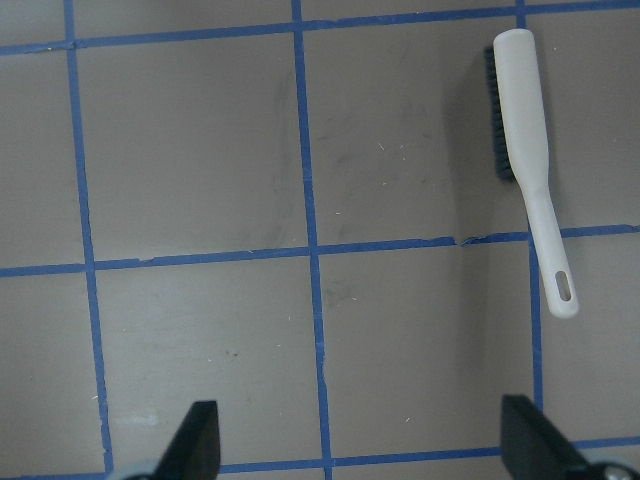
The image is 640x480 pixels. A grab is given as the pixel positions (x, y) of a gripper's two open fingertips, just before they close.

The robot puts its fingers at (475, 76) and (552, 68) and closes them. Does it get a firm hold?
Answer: No

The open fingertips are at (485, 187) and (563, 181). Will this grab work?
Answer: Yes

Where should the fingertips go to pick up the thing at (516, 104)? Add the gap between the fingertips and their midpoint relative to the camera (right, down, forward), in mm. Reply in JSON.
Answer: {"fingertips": [[482, 179], [562, 175]], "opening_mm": 81, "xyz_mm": [203, -65, 468]}

